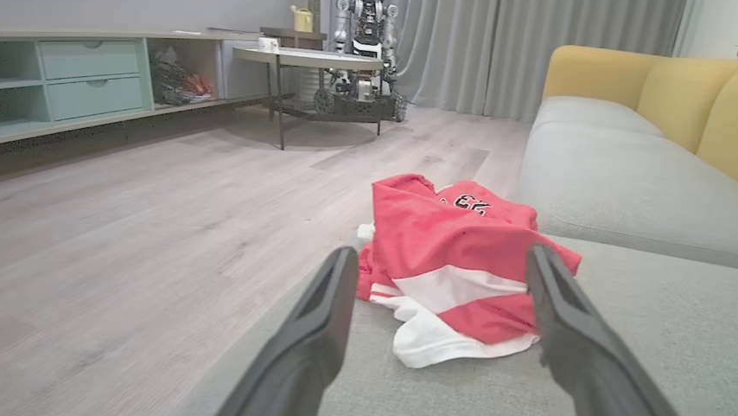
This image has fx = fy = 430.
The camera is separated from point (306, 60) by 2.11 m.
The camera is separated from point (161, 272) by 1.18 m.
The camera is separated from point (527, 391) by 0.31 m.
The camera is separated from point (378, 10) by 2.85 m.
